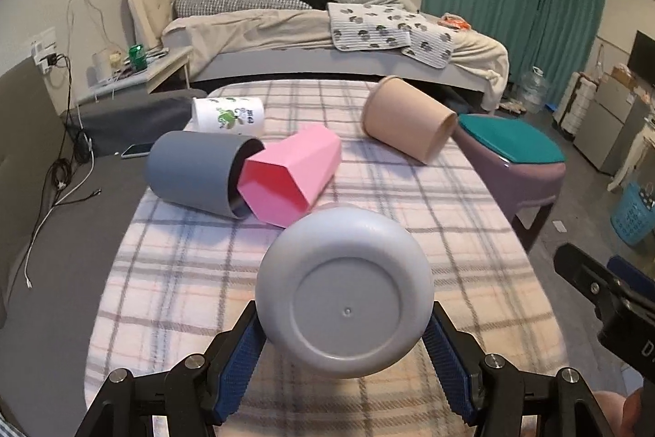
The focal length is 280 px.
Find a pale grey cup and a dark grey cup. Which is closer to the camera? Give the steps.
Pale grey cup: pixel (345, 294), depth ≈ 9.3 cm
Dark grey cup: pixel (196, 175), depth ≈ 19.7 cm
Compare the depths: 9.3 < 19.7
Answer: pale grey cup
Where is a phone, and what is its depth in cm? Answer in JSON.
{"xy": [137, 149], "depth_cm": 63.4}
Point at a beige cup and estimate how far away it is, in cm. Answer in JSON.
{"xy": [409, 124], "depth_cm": 28.4}
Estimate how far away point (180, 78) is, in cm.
105.2
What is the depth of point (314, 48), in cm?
117.0
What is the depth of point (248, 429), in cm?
13.0
